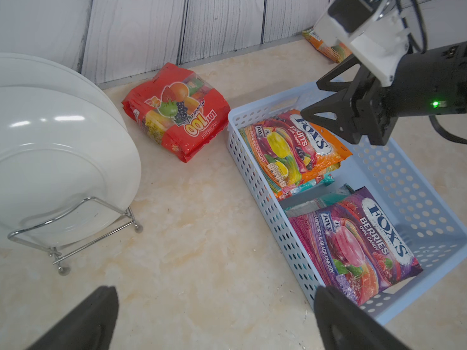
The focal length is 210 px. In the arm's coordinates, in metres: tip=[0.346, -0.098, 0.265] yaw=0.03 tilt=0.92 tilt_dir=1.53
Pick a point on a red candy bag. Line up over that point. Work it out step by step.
Red candy bag: pixel (178, 108)
Where the gripper would land: (192, 284)
Offset right in the picture ≈ -0.037 m
Offset up in the picture ≈ 0.263 m
Picture right, in the arm's axes = (cos(yaw), sin(yaw)) = (cos(0.03), sin(0.03)) = (1.000, 0.030)
Picture up, in the arm's axes = (-sin(yaw), cos(yaw)) = (-0.030, 1.000)
Move = offset right · picture right + offset up · picture up = -0.037 · (1.000, 0.030) + 0.263 · (-0.030, 1.000) = (-0.045, 0.262) m
Target = tip + move = (0.346, -0.098) + (-0.045, 0.262) = (0.301, 0.164) m
Distance to move = √((-0.045)² + 0.262²) = 0.266 m
Lined up before moving (within 0.02 m)? 0.266 ≥ 0.02, so no
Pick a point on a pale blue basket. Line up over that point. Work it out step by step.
Pale blue basket: pixel (380, 169)
Where the gripper would land: (192, 284)
Offset right in the picture ≈ 0.337 m
Offset up in the picture ≈ 0.179 m
Picture right, in the arm's axes = (cos(yaw), sin(yaw)) = (cos(0.03), sin(0.03)) = (1.000, 0.030)
Picture up, in the arm's axes = (-sin(yaw), cos(yaw)) = (-0.030, 1.000)
Move = offset right · picture right + offset up · picture up = 0.337 · (1.000, 0.030) + 0.179 · (-0.030, 1.000) = (0.332, 0.189) m
Target = tip + move = (0.346, -0.098) + (0.332, 0.189) = (0.678, 0.091) m
Distance to move = √(0.332² + 0.189²) = 0.382 m
Lined up before moving (within 0.02 m)? 0.382 ≥ 0.02, so no
